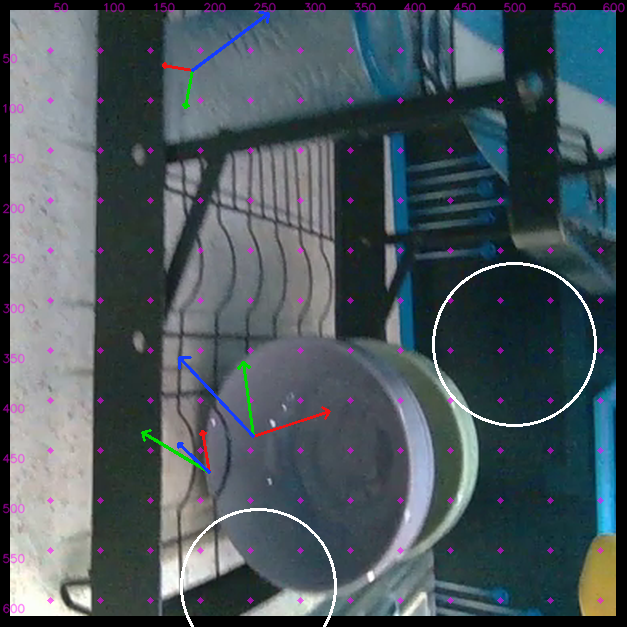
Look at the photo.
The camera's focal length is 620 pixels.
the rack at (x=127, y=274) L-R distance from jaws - 2.9 inches to the left.
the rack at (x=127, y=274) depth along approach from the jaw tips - 9.0 inches.
